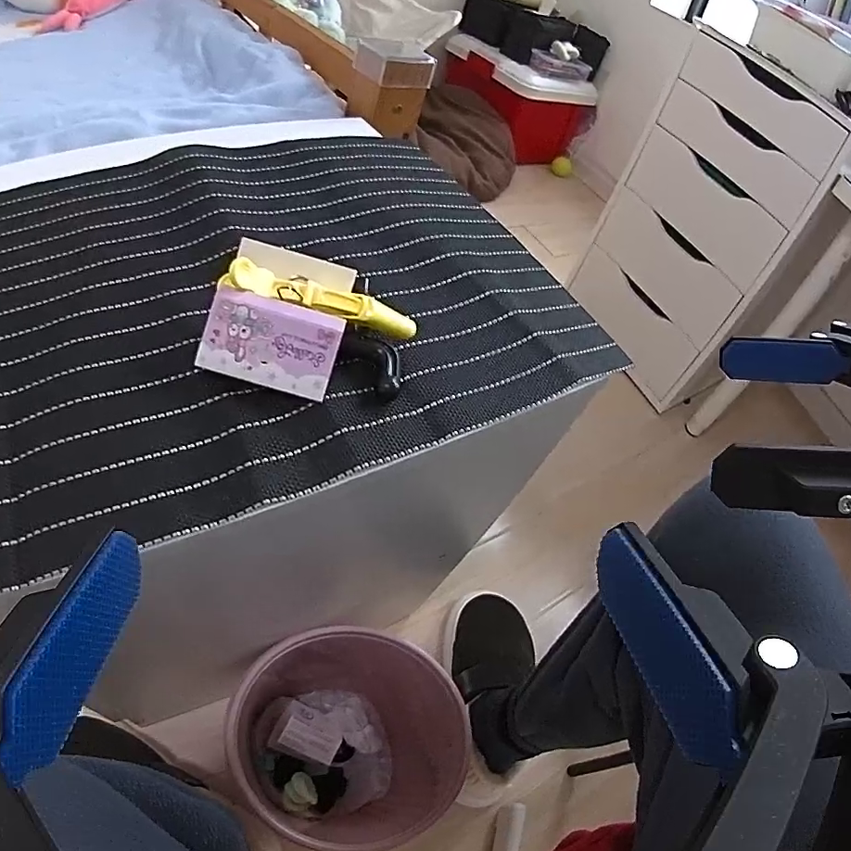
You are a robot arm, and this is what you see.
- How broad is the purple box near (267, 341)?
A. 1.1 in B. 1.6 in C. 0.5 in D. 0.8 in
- B
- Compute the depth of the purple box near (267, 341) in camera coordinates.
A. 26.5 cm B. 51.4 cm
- A
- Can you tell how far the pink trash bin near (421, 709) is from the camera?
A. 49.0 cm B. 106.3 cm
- A
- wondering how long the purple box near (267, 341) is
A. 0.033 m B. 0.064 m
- B
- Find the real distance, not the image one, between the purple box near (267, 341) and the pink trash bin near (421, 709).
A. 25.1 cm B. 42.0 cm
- B
